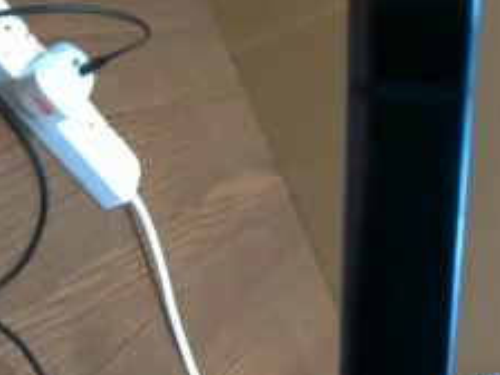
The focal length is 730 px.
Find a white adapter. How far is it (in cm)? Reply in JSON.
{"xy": [30, 72], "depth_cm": 56.7}
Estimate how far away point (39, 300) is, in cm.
55.7
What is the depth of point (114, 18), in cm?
79.6
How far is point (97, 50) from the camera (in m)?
0.74
